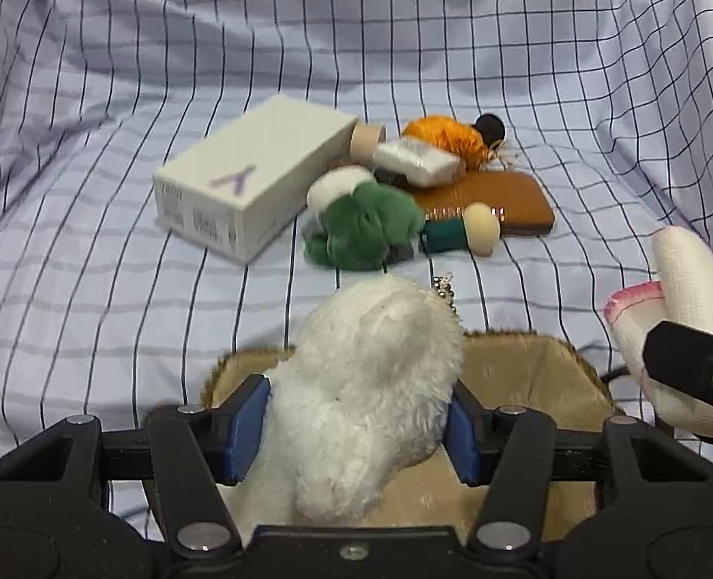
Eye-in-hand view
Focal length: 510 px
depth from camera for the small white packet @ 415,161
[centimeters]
Its depth is about 40.2 centimeters.
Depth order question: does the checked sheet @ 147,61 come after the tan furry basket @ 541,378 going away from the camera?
Yes.
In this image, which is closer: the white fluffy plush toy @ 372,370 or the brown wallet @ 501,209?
That's the white fluffy plush toy.
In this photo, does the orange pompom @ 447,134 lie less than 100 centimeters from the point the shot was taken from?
Yes.
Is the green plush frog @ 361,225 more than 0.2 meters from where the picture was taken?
Yes.
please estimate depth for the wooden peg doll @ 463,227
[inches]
15.1 inches from the camera.
